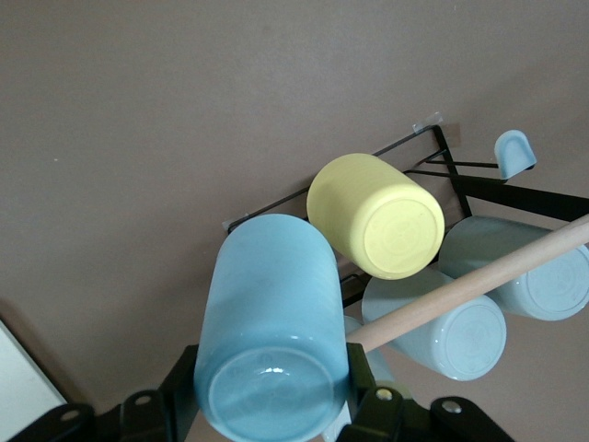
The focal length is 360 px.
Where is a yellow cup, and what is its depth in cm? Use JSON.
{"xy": [377, 216], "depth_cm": 19.7}
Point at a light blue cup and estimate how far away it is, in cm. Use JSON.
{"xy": [271, 332], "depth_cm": 12.2}
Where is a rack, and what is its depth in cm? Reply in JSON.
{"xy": [450, 163], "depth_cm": 35.6}
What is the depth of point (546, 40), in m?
0.351
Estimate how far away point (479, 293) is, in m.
0.198
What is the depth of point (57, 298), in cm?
34.5
